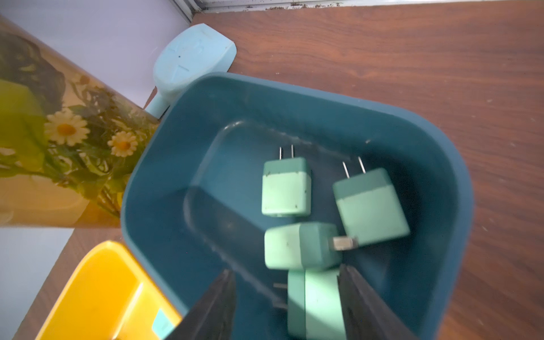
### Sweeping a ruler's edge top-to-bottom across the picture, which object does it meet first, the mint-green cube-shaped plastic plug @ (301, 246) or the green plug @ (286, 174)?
The green plug.

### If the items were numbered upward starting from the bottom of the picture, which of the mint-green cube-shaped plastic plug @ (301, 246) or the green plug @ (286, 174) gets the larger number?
The green plug.

